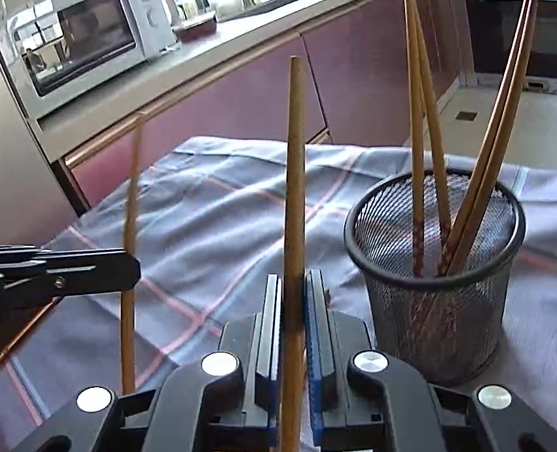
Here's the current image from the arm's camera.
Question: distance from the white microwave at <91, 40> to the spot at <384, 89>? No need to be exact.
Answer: ~109 cm

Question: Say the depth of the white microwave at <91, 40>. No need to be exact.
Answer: ~81 cm

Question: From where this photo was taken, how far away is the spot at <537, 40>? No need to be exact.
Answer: ~169 cm

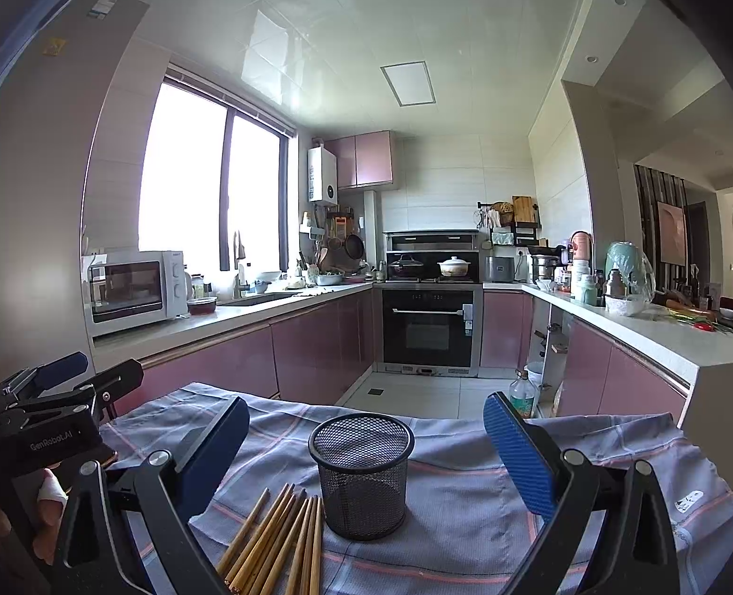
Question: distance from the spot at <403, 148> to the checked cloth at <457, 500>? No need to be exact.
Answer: ~313 cm

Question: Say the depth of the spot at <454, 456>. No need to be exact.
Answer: ~31 cm

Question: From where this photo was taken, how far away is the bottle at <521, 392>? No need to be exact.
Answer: ~148 cm

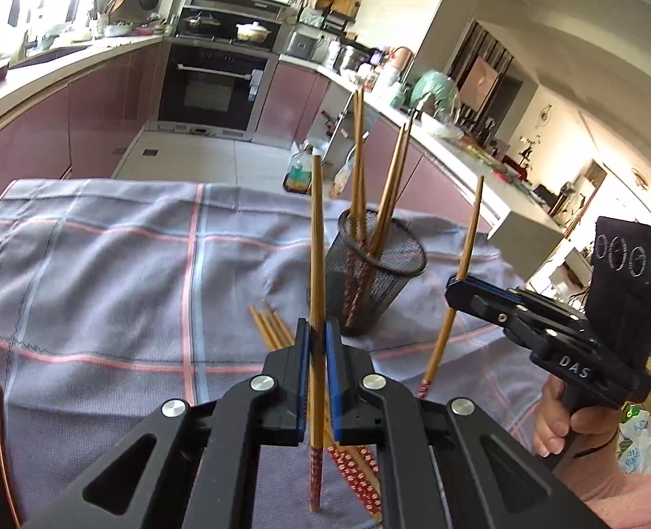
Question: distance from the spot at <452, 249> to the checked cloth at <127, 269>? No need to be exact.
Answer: ~51 cm

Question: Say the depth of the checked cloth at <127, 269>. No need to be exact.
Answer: ~23 cm

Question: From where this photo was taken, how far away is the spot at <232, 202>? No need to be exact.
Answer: ~36 cm

